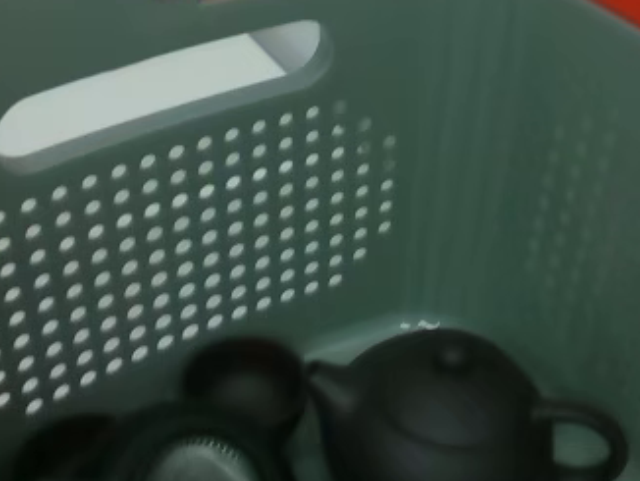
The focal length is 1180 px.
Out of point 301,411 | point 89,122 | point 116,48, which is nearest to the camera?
point 116,48

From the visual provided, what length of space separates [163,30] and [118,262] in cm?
8.8

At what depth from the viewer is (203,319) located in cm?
45.7

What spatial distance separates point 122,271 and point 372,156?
0.333ft

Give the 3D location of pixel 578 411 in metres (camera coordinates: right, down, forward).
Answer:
(0.095, 0.063, 0.438)

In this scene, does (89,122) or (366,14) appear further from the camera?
(89,122)

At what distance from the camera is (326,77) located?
0.418 metres

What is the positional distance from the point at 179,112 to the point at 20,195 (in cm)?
6.0

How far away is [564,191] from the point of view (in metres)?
0.436

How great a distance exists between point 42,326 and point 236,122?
95mm

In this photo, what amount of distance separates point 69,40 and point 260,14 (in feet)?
0.212

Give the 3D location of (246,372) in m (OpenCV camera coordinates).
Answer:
(-0.028, 0.050, 0.457)

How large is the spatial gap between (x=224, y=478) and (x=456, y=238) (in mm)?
149

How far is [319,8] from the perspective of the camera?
397 mm

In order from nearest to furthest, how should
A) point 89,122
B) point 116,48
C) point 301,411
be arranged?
1. point 116,48
2. point 301,411
3. point 89,122

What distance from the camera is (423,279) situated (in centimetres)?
49.3

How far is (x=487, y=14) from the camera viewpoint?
415mm

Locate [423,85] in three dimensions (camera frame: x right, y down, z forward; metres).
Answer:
(0.038, -0.057, 0.432)

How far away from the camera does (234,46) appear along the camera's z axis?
26.15 inches

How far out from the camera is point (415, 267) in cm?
48.9

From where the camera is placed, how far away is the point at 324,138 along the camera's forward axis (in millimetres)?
433

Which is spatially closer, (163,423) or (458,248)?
(163,423)

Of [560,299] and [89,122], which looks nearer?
[560,299]
